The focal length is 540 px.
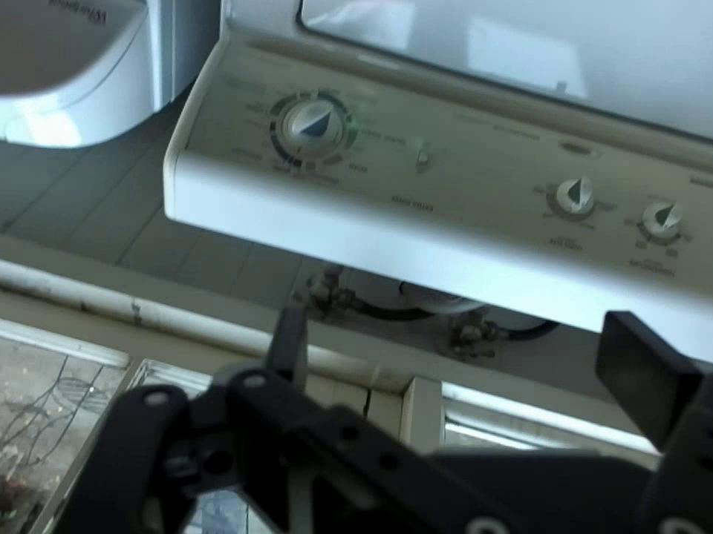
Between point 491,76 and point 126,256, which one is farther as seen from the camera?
point 126,256

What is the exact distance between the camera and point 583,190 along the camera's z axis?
0.56 m

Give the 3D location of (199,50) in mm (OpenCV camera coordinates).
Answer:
(-200, -276, 689)

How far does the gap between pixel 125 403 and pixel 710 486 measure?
0.326ft

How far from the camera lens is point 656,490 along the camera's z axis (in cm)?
7.6

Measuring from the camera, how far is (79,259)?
695 mm

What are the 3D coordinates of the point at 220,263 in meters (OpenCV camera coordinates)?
(-0.203, -0.005, 0.811)

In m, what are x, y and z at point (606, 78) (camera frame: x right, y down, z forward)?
(0.263, -0.199, 0.580)

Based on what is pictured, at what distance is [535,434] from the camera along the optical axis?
71.5 centimetres

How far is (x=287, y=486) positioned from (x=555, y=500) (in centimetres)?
4.6

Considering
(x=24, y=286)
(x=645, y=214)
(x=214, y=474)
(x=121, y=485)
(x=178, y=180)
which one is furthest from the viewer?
(x=24, y=286)

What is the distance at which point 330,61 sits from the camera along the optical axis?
0.61 m

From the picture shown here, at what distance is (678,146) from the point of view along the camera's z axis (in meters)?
0.61

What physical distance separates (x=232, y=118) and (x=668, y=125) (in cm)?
46.8

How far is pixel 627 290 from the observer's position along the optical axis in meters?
0.55

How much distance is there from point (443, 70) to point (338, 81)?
11.8cm

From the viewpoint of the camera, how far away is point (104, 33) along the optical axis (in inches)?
22.76

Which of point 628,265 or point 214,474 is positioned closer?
point 214,474

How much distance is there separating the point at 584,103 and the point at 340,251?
315mm

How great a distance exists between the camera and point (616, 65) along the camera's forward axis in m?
0.57

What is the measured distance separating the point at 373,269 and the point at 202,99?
0.812 feet

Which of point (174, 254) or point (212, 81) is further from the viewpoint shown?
point (174, 254)

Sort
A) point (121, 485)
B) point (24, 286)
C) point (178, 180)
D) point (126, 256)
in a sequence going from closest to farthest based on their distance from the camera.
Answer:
point (121, 485), point (178, 180), point (24, 286), point (126, 256)
